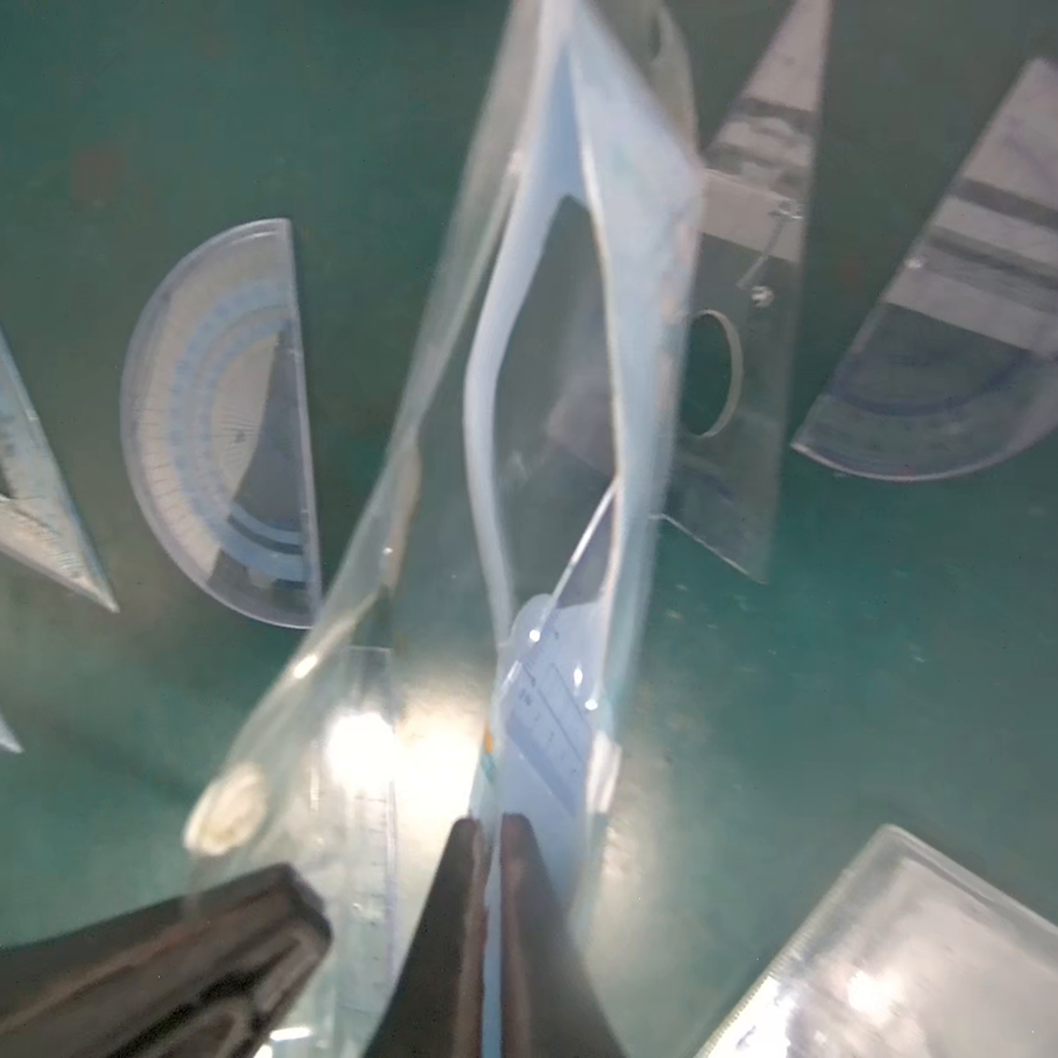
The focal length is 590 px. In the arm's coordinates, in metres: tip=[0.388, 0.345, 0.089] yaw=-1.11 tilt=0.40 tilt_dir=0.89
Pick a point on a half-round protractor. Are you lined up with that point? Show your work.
Half-round protractor: pixel (214, 368)
Spot straight below the gripper: (533, 682)
Gap right in the picture ~ -0.092 m
Gap up in the picture ~ 0.082 m
Picture right, in the arm's axes = (cos(yaw), sin(yaw)) = (cos(-1.11), sin(-1.11)) = (0.445, -0.896)
Picture up, in the arm's axes = (-sin(yaw), cos(yaw)) = (0.896, 0.445)
Move = gap right * picture right + gap up * picture up = -0.092 * (0.445, -0.896) + 0.082 * (0.896, 0.445) = (0.033, 0.119) m
Goal = tip + move = (0.388, 0.345) + (0.033, 0.119) = (0.421, 0.464) m
Distance to move = sqrt(0.033**2 + 0.119**2) = 0.123 m
Lined up (within 0.02 m)? 0.123 >= 0.02, so no
